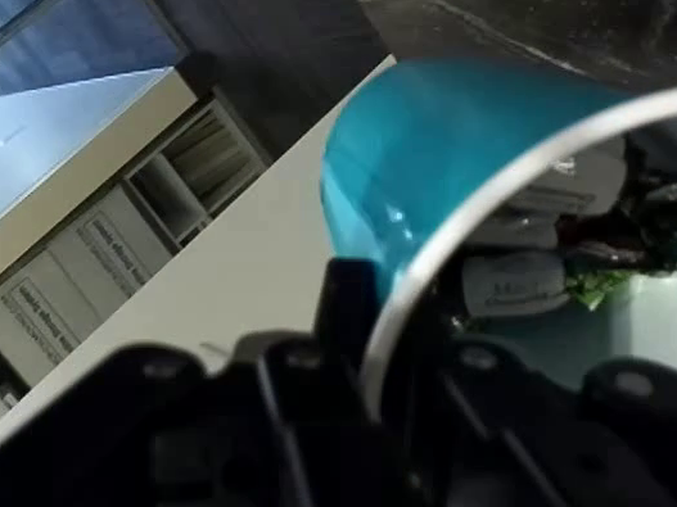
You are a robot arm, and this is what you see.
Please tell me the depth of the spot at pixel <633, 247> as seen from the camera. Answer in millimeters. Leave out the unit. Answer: 200
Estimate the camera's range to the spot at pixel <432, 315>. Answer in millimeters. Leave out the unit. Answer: 147
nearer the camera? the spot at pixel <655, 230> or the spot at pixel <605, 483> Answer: spot at pixel <605, 483>
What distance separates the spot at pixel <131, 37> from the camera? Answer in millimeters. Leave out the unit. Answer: 2817
